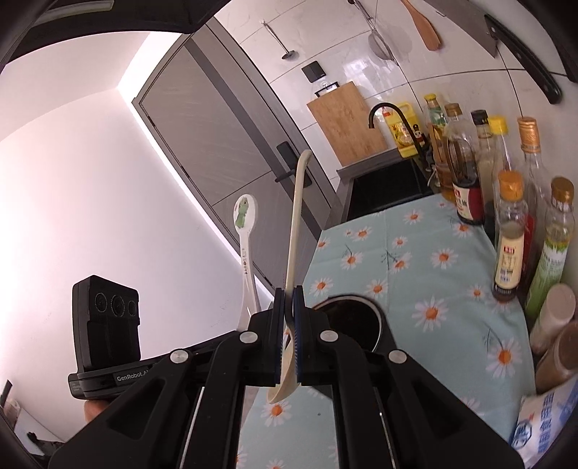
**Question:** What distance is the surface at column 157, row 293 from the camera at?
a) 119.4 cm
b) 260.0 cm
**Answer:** a)

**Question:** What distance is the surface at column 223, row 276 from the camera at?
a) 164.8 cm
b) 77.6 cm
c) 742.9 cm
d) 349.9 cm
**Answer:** a)

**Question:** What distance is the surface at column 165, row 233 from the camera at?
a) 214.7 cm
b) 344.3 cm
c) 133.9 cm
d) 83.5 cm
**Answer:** c)

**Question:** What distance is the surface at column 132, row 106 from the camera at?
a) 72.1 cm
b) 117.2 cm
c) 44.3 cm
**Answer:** b)

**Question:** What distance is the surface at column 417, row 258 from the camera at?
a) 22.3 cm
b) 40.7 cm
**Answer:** b)

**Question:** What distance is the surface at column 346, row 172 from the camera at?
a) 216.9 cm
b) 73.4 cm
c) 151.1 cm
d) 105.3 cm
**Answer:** d)

